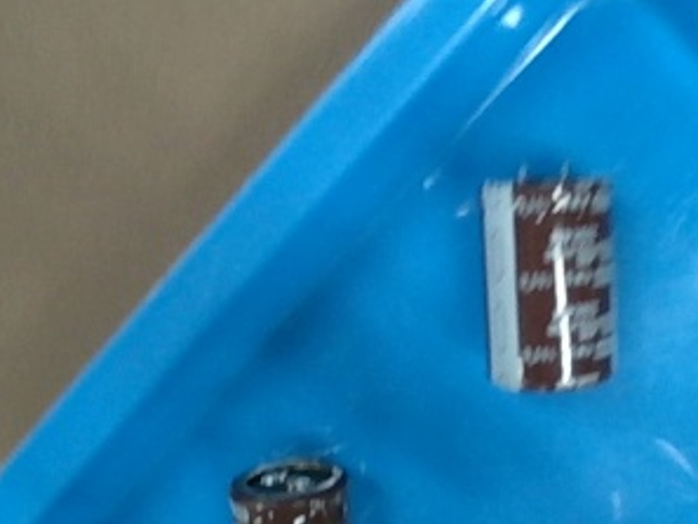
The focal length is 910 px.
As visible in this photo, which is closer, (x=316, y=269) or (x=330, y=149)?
(x=330, y=149)

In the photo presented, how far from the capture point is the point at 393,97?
0.195 metres

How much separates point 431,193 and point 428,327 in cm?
3.3

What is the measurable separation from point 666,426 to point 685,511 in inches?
0.93

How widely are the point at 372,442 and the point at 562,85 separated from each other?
100mm

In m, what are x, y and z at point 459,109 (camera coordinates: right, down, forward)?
(0.026, -0.035, 0.217)

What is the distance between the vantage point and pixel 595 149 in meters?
0.217

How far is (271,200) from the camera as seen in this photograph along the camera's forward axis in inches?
7.92

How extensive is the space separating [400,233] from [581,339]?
0.055 meters

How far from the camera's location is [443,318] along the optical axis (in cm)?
22.7

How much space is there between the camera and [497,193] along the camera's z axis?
197 millimetres

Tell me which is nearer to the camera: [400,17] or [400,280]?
[400,17]

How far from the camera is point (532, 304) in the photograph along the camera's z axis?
0.195 metres

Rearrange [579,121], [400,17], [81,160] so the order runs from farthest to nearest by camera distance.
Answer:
[81,160] → [579,121] → [400,17]

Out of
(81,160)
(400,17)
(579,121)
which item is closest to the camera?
(400,17)

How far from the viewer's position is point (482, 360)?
8.92 inches

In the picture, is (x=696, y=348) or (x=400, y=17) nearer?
(x=400, y=17)

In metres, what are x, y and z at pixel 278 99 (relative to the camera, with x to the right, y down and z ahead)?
(-0.016, -0.038, 0.230)

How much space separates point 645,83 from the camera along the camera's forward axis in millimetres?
214

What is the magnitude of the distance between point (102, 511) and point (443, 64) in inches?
5.65

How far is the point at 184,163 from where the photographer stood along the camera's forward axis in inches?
9.29

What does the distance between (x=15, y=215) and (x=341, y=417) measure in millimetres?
97

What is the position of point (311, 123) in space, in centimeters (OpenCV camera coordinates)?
(-0.7, -2.8, 19.8)
